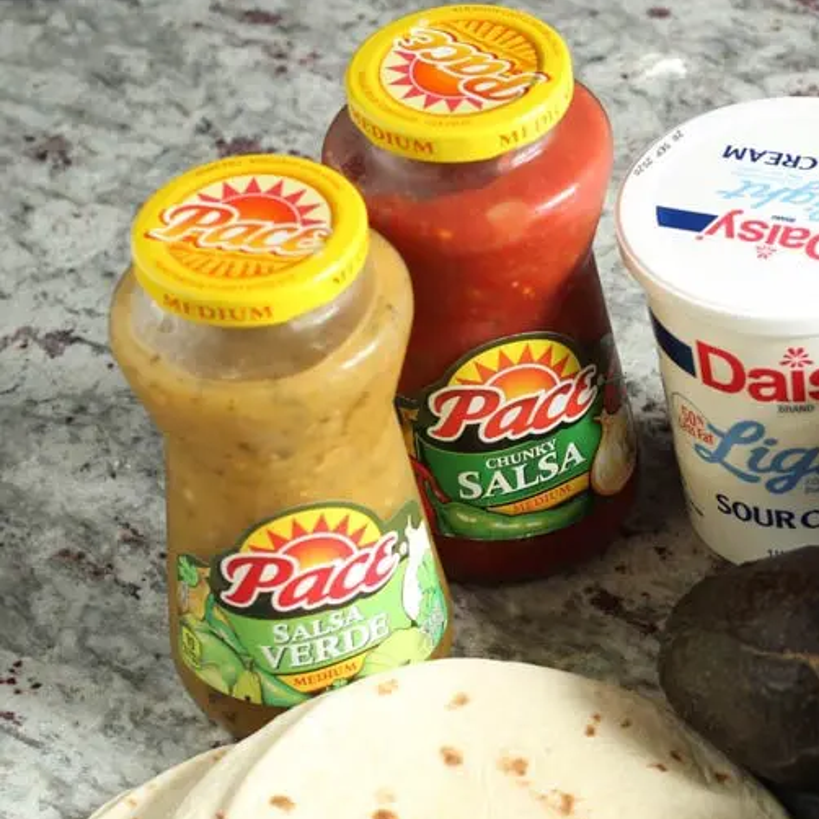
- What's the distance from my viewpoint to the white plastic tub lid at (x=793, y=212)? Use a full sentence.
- From where the picture was taken, the white plastic tub lid at (x=793, y=212) is about 0.715 metres away.
